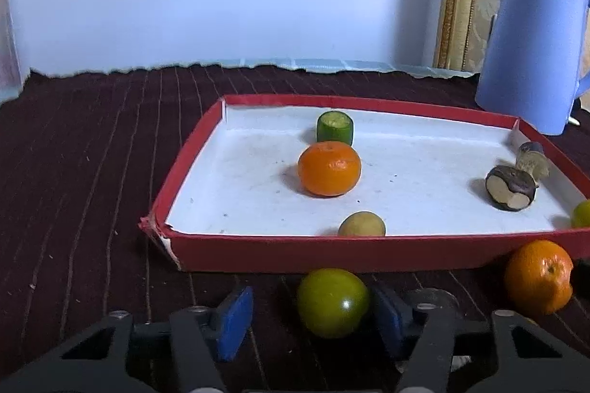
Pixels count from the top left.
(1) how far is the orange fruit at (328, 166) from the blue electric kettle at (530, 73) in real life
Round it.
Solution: roughly 35 centimeters
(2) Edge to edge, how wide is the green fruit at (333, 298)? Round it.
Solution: roughly 3 centimeters
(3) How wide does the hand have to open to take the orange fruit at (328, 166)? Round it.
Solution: roughly 4 centimeters
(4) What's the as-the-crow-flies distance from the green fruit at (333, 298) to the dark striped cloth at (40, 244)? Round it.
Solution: roughly 20 centimeters
